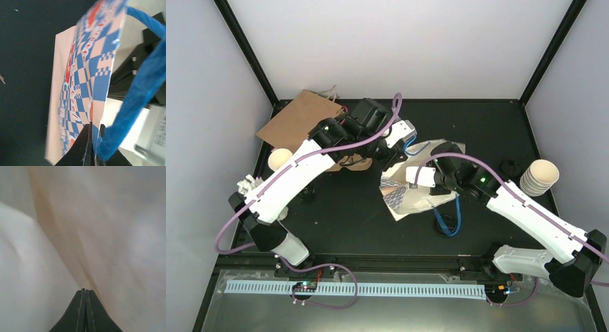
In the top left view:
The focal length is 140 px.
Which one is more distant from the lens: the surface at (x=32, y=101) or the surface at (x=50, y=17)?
The surface at (x=50, y=17).
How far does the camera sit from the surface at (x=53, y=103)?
About 15.0 inches.
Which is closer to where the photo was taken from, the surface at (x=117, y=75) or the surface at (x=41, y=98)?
The surface at (x=117, y=75).
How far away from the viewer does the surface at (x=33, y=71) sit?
About 16.4 inches.
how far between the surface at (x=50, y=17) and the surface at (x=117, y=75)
About 16.0 inches.
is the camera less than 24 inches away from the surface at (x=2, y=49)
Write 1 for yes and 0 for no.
1
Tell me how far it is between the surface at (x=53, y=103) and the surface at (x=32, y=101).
About 2.5 inches.
